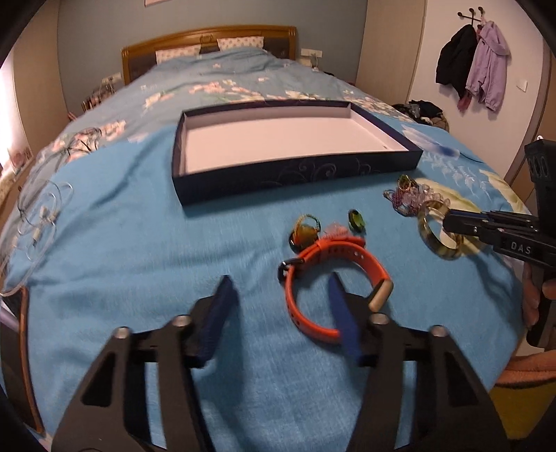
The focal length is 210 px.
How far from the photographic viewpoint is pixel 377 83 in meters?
1.819

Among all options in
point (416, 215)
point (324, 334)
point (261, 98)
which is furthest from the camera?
point (261, 98)

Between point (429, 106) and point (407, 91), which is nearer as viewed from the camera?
point (429, 106)

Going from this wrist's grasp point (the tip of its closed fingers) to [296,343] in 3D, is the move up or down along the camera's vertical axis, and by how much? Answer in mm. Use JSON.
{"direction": "down", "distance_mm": 33}

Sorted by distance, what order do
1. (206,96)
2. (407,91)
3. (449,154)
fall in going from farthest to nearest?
1. (407,91)
2. (206,96)
3. (449,154)

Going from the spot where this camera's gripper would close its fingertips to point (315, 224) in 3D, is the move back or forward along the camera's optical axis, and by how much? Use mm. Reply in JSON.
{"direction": "forward", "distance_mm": 41}

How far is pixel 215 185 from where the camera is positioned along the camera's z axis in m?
0.173

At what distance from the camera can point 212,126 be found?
0.944 ft

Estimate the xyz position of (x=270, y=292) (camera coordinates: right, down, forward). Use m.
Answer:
(-0.006, 0.043, 0.129)

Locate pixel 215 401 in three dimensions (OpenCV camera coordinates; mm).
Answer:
(-34, 94, 81)

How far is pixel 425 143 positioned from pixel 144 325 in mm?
490

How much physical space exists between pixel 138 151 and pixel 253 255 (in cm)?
22.4

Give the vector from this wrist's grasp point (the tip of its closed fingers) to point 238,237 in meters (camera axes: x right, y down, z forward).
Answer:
(-0.031, -0.025, 0.026)

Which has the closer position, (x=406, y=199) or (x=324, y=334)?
(x=324, y=334)

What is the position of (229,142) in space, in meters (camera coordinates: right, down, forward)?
(-0.065, -0.104, 0.254)

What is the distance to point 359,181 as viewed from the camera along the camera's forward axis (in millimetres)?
216

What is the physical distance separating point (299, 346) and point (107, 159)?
334 mm

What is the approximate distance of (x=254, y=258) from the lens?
14.6cm

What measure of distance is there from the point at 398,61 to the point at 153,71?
2263 mm

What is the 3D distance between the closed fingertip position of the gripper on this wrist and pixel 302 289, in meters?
0.016

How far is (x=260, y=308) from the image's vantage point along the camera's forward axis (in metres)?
0.122

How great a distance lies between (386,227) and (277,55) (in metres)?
2.244

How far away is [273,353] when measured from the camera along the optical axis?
0.339ft

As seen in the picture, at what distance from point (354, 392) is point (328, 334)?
4.2cm

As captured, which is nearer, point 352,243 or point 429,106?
point 352,243

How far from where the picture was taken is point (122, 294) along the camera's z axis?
0.372ft

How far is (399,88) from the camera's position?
1.567m
